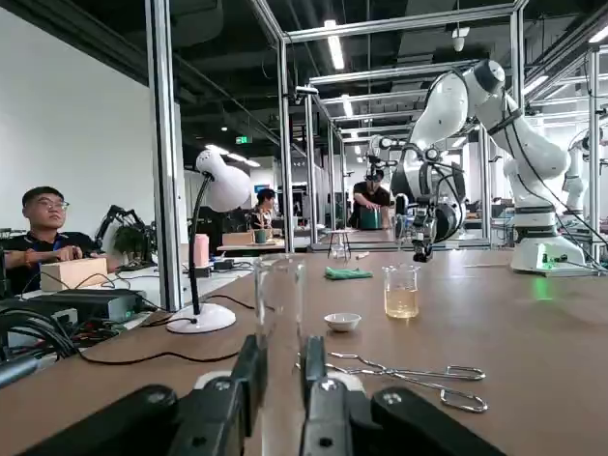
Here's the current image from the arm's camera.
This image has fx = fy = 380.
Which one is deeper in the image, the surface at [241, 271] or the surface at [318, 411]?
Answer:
The surface at [241, 271].
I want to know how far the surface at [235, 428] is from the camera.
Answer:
10.2 cm.
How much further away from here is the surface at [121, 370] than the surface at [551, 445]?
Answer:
21.8 cm.
